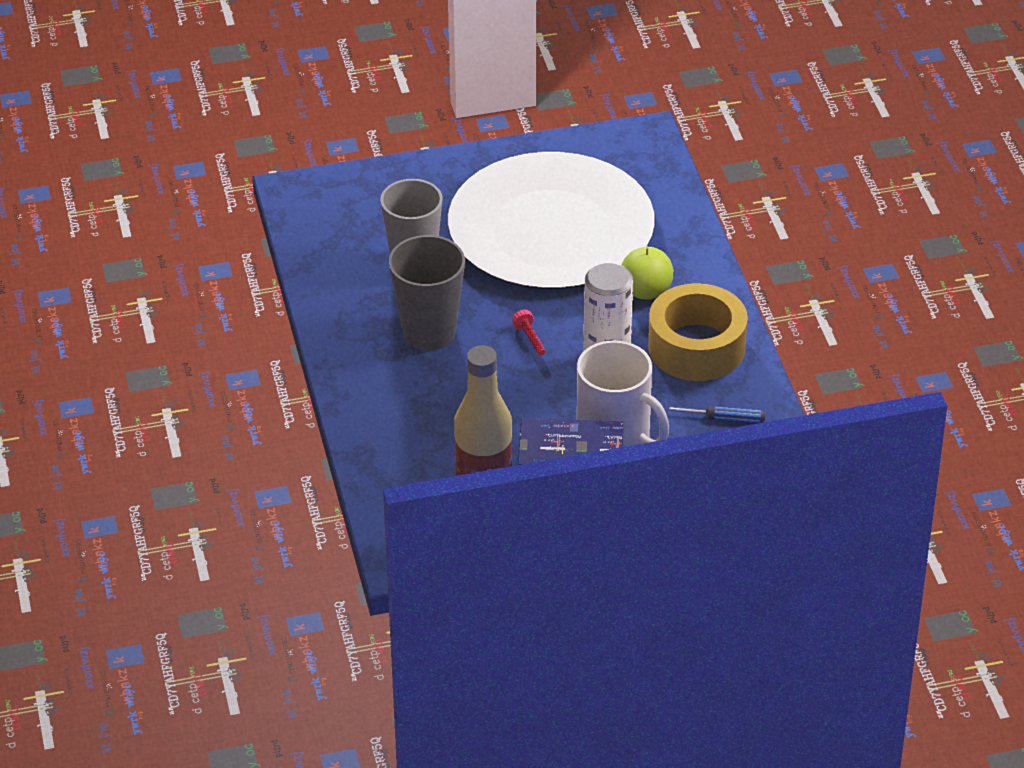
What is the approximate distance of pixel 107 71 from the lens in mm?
5041

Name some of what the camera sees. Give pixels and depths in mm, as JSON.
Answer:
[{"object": "can", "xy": [607, 304], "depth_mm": 3369}, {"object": "bolt", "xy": [525, 324], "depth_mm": 3494}]

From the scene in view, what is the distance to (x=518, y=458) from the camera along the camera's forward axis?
10.623ft

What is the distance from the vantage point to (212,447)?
4.413 m

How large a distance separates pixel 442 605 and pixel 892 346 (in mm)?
1745

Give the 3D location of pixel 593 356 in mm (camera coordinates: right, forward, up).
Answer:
(89, 3342, 30)

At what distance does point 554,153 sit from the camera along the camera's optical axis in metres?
3.707

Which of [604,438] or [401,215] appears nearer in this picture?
[604,438]

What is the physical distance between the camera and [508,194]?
12.051ft

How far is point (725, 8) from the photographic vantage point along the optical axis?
16.912 feet

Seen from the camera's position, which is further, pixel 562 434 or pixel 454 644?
pixel 562 434

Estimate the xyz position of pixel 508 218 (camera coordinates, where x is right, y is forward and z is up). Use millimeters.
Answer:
(-4, 3645, 196)

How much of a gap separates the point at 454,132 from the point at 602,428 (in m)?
1.724

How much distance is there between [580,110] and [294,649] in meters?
1.216

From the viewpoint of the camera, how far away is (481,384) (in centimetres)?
315.4

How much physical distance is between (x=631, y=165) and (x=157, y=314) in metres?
1.134

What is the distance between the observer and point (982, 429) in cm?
443.2

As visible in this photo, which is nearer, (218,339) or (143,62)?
(218,339)
